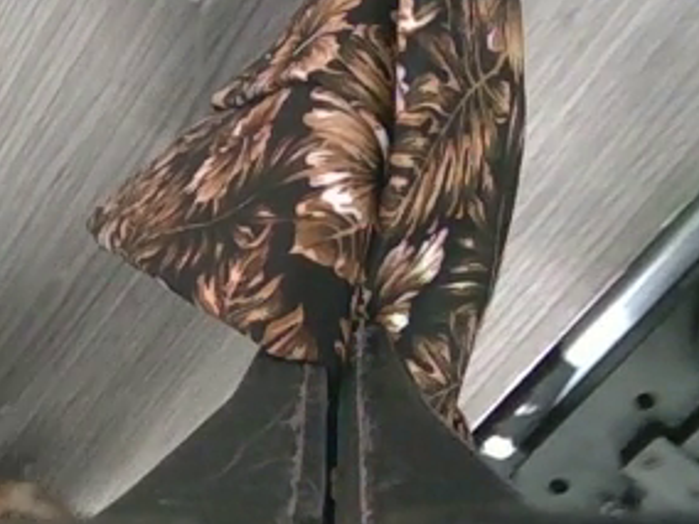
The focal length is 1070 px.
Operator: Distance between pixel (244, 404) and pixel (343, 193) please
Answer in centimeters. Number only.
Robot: 3.7
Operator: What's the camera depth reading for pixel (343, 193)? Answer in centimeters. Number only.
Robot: 13.8
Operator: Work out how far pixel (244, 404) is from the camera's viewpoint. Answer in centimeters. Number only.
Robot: 11.1
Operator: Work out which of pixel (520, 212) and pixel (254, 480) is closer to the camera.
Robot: pixel (254, 480)
